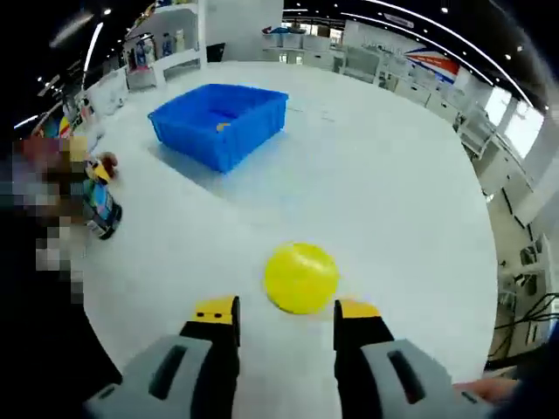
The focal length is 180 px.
yellow lid position in the image: (301, 278)
tabletop in frame: Yep.
more distant: the blue box or the spot at pixel (414, 132): spot at pixel (414, 132)
